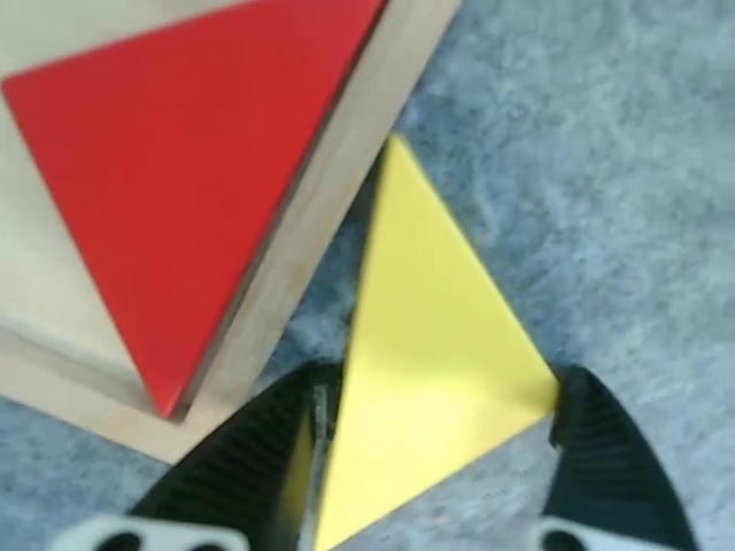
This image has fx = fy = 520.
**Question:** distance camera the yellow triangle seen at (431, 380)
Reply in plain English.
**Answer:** Approximately 109 mm.

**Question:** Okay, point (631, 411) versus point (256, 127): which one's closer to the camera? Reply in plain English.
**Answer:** Point (256, 127), I think.

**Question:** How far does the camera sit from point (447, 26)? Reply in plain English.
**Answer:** 91 mm from the camera.

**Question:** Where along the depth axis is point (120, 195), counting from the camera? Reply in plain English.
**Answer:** Roughly 91 mm.

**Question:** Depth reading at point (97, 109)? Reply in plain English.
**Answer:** Approximately 86 mm.

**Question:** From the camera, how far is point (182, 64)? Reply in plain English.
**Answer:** Looks like 84 mm.

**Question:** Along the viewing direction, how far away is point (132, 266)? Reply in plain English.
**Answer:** Point (132, 266) sits about 95 mm away.

